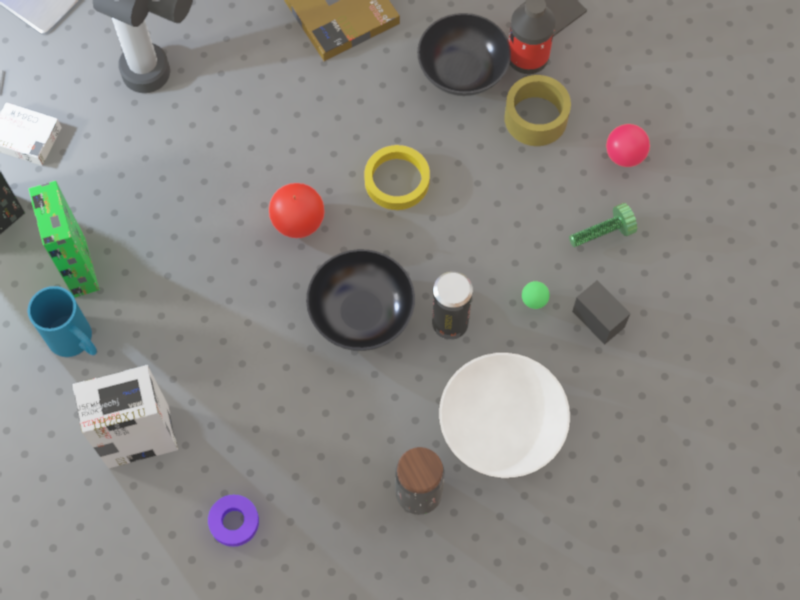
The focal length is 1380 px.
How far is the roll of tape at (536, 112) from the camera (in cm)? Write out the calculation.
Real size ≈ 10.9 cm
Opposite edges: (530, 145), (544, 76)
Size in the image = √((544 − 530)² + (145 − 76)²) = 70 px
Depth = focal length × real size ÷ size in the image = 1380 × 10.9 ÷ 70 = 214.9 cm
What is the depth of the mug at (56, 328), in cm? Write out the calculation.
Real size ≈ 6.3 cm
Opposite edges: (42, 337), (82, 313)
Size in the image = √((82 − 42)² + (337 − 313)²) = 47 px
Depth = focal length × real size ÷ size in the image = 1380 × 6.3 ÷ 47 = 185.0 cm
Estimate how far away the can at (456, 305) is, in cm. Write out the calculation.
Real size ≈ 5.1 cm
Opposite edges: (433, 304), (470, 307)
Size in the image = √((470 − 433)² + (307 − 304)²) = 37 px
Depth = focal length × real size ÷ size in the image = 1380 × 5.1 ÷ 37 = 190.2 cm
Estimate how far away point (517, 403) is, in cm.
195.2
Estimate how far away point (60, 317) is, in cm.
200.3
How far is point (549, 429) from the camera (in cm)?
192.5
